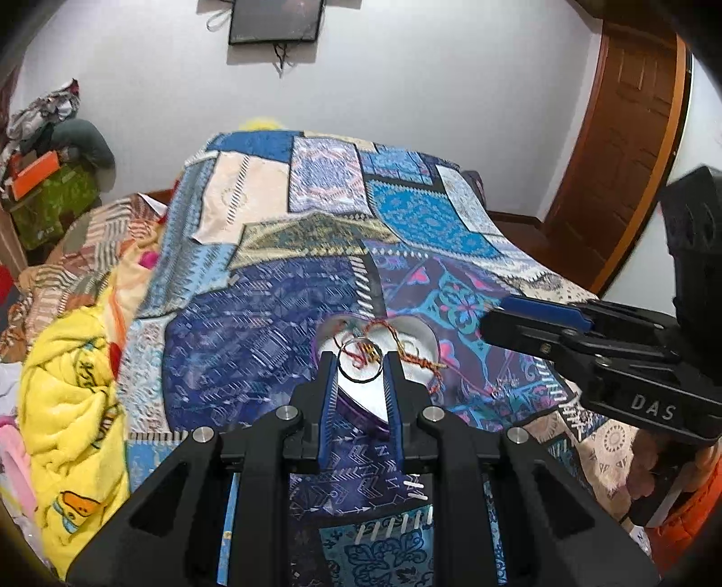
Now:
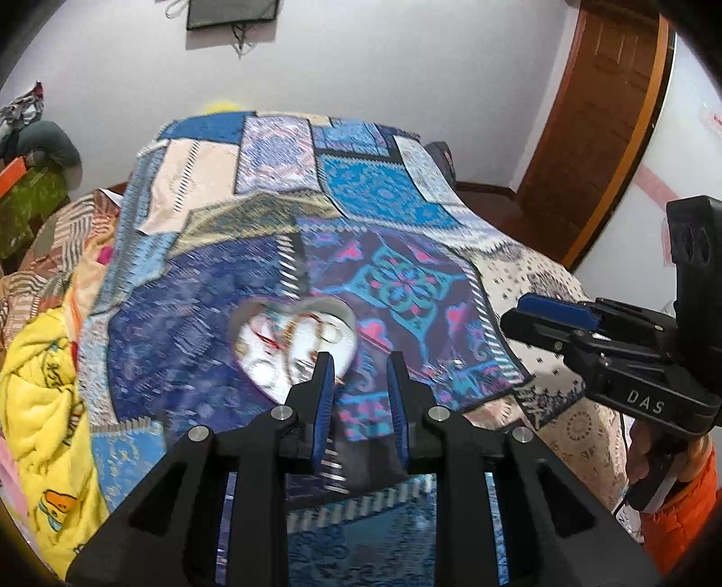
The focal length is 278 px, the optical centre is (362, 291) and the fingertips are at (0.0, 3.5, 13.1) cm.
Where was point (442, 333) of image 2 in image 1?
[500, 355]
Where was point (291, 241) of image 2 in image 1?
[362, 262]
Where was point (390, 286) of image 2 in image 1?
[456, 310]
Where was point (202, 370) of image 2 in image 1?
[280, 383]
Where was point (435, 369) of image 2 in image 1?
[494, 387]
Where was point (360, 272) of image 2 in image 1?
[429, 295]
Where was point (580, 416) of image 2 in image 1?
[616, 429]
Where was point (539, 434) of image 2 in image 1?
[579, 445]
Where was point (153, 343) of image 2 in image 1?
[220, 353]
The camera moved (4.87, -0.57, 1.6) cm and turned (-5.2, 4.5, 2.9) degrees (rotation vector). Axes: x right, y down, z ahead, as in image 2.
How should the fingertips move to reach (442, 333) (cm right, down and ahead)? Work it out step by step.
Same point in image 1: (500, 355)
Lens distortion: too large to triangulate
Estimated depth ≈ 26.2 cm
Right of the camera ≈ 7.9 cm
Down from the camera ≈ 4.2 cm
Offset = (right, down, depth) - fingertips = (7.9, 4.2, 26.2) - (0.0, 3.5, 13.1) = (7.9, 0.7, 13.1) cm
Between the fingers? no
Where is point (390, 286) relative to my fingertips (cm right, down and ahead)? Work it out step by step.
Same point in image 1: (456, 310)
Lens distortion: too large to triangulate
Estimated depth ≈ 26.8 cm
Right of the camera = (x - centre x) * depth / focal length = (390 - 362) * 26.8 / 278 = 2.7 cm
Down from the camera = (y - centre y) * depth / focal length = (286 - 291) * 26.8 / 278 = -0.5 cm
Offset = (right, down, depth) - fingertips = (2.7, -0.5, 26.8) - (0.0, 3.5, 13.1) = (2.7, -4.0, 13.7) cm
Between the fingers? no
